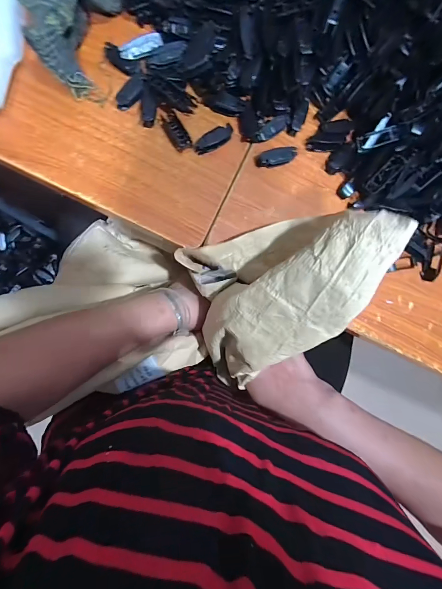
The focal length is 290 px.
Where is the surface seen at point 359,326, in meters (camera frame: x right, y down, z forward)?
(0.174, 0.038, 0.381)

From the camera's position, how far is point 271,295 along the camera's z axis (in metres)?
0.278

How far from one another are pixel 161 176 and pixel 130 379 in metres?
0.249

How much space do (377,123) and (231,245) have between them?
232mm

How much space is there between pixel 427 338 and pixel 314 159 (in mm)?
273

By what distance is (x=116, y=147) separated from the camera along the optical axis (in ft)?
1.085

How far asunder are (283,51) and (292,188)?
0.473 feet

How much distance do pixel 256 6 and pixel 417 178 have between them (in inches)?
10.67

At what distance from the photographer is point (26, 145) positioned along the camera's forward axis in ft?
1.025

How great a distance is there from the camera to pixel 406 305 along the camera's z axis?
38.9cm

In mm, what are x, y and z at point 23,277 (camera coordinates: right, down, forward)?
(-580, -52, 834)

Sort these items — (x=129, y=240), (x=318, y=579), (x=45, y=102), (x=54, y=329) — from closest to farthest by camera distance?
(x=318, y=579)
(x=54, y=329)
(x=45, y=102)
(x=129, y=240)

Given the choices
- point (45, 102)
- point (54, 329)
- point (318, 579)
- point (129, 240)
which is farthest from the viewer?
point (129, 240)

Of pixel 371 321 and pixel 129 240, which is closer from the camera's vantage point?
pixel 371 321

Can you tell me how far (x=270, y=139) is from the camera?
14.14 inches

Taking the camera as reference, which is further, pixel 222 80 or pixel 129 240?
pixel 129 240

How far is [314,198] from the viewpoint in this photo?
36.8cm

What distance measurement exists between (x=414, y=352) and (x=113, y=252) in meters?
0.430

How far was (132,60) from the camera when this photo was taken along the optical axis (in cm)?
31.7

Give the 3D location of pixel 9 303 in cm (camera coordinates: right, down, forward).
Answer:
(-23.9, 0.8, 32.2)

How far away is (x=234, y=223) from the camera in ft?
1.151

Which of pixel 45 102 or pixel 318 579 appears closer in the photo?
pixel 318 579

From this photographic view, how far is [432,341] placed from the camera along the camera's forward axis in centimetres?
39.2
